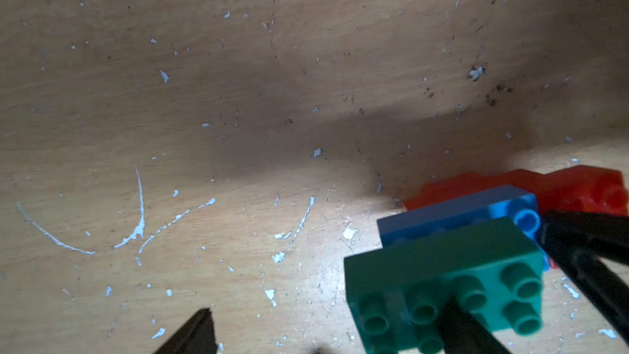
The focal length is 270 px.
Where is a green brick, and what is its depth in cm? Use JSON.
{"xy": [478, 263], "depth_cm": 8.0}
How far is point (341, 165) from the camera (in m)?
0.167
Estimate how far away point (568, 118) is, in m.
0.153
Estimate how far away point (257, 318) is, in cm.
18.7
